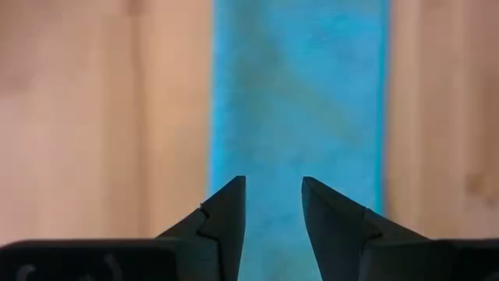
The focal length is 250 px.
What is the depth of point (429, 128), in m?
0.216
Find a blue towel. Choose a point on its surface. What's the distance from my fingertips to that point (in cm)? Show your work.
Where the fingertips would meet: at (275, 187), depth ≈ 11.0 cm
Blue towel: at (299, 71), depth ≈ 20.7 cm
Forward = object depth - fingertip depth = 20.7 - 11.0 = 9.7 cm
Right of the fingertips ≈ 2.9 cm
Down from the fingertips ≈ -7.8 cm
Straight-line distance = sqrt(forward^2 + right^2 + down^2) = sqrt(9.7^2 + 2.9^2 + (-7.8)^2) = 12.8 cm
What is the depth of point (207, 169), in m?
0.203
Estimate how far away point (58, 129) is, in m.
0.194
